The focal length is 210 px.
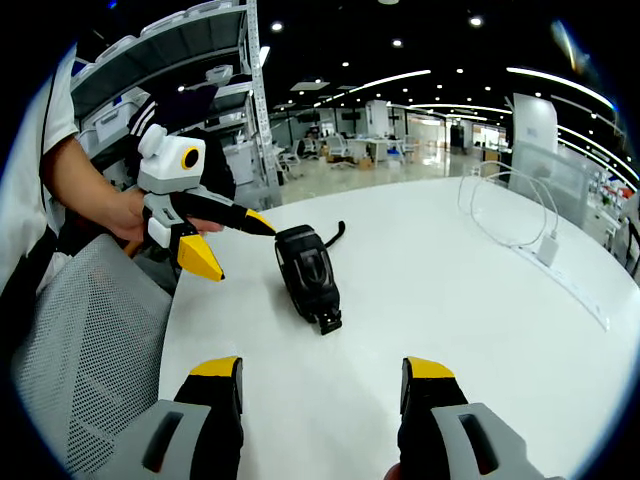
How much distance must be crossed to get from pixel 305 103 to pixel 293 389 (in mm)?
6188

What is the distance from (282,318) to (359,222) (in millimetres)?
259

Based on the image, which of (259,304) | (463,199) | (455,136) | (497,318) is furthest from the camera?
(455,136)

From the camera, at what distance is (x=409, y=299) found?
22.8cm

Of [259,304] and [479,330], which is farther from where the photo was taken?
[259,304]

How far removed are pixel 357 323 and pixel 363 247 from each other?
15.0 cm

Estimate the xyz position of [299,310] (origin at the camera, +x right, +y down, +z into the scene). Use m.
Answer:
(-0.025, 0.062, 0.226)

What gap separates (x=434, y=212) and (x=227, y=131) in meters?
2.510

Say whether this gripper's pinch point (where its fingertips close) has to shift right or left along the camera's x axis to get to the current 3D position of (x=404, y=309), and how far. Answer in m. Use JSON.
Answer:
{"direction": "right", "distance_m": 0.087}

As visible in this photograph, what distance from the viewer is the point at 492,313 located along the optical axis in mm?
180

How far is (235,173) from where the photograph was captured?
1.119m

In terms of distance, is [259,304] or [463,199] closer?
[259,304]

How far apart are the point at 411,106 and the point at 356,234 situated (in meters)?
6.241

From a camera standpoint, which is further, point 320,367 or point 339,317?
point 339,317

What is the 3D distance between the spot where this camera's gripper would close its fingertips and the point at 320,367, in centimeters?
6.4

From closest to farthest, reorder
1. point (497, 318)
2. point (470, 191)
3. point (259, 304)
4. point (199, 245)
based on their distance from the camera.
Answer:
1. point (199, 245)
2. point (497, 318)
3. point (259, 304)
4. point (470, 191)

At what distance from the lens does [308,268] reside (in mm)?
200

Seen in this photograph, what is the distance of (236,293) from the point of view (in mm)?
279

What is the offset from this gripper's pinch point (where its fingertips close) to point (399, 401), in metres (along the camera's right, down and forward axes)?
(0.058, 0.057, 0.007)

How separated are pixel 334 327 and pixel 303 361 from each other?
48mm

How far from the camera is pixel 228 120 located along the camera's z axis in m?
1.812

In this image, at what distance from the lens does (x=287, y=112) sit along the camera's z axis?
4.710 metres

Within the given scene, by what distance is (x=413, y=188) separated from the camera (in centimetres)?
58.6

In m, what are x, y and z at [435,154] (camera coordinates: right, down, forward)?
(2.819, -2.477, 4.320)

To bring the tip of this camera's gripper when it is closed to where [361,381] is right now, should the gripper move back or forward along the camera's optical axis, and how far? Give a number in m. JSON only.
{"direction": "forward", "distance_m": 0.030}

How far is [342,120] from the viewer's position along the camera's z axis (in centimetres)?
498.7

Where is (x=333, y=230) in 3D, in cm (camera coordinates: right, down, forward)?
(2.1, -4.4, 40.2)
